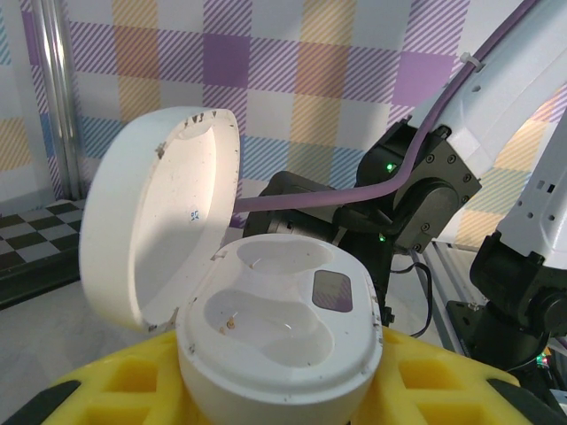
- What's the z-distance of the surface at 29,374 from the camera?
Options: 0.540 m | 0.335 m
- 0.335 m
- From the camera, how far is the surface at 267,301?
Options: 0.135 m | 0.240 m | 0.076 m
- 0.076 m
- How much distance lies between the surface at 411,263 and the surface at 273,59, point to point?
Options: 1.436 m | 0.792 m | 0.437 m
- 0.437 m
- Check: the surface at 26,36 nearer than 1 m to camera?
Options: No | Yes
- Yes
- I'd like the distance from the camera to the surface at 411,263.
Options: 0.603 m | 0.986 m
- 0.603 m
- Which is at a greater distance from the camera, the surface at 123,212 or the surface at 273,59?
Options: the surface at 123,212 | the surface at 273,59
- the surface at 273,59
